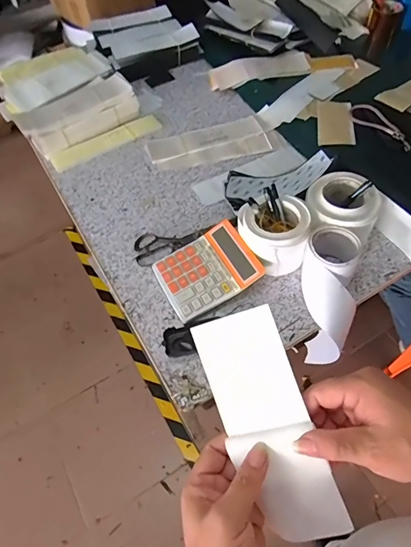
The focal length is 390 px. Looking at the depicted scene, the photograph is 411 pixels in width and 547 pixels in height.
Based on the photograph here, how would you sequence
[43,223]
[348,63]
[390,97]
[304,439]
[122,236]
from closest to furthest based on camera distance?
[304,439] → [122,236] → [390,97] → [348,63] → [43,223]

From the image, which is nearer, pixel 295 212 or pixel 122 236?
pixel 295 212

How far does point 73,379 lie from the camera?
4.476 feet

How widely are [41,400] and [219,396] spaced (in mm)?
1185

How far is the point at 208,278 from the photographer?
0.709 m

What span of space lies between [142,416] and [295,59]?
46.85 inches

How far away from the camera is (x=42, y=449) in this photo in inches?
48.73

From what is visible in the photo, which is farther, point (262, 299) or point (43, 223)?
point (43, 223)

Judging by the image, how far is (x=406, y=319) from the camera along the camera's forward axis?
1.186 metres

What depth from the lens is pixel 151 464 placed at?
1.227 m

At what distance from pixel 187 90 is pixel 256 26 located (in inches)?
9.98

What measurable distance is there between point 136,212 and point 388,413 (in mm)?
668

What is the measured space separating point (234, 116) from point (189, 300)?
0.560 meters

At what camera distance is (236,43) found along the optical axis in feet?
3.630

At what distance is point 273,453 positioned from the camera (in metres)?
0.331

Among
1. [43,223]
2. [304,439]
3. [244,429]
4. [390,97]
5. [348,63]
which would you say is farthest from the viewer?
[43,223]

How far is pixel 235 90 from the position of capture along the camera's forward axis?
1059mm

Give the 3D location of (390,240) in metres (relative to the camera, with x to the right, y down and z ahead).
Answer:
(0.360, -0.065, 0.754)

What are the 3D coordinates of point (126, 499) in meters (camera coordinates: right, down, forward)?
(-0.238, 0.685, 1.175)

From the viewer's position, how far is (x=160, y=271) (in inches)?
29.03

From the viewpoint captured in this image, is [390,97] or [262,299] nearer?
[262,299]

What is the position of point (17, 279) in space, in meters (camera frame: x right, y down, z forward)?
(-0.772, 0.025, 1.589)

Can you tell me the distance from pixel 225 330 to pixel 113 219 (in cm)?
56.4
